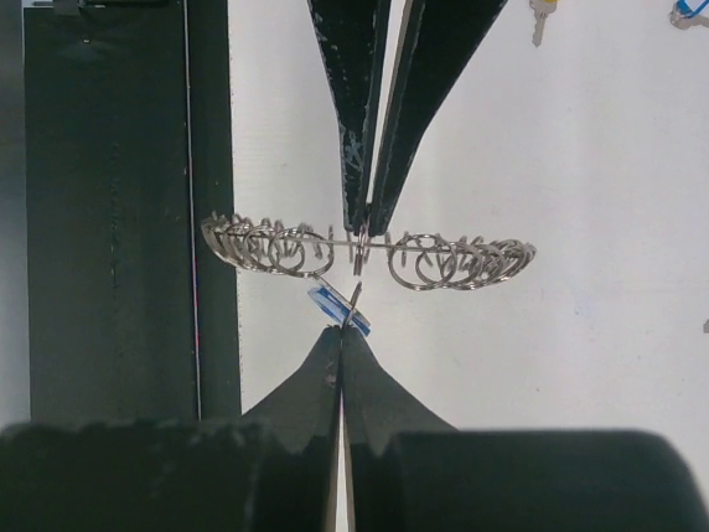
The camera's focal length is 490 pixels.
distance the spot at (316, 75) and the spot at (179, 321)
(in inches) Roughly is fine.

10 inches

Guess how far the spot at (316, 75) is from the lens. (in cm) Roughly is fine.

42 centimeters

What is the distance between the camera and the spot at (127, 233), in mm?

394 millimeters

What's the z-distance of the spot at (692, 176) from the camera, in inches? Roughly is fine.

18 inches

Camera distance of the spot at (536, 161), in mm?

442 millimeters

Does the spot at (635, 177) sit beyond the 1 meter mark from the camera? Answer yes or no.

No

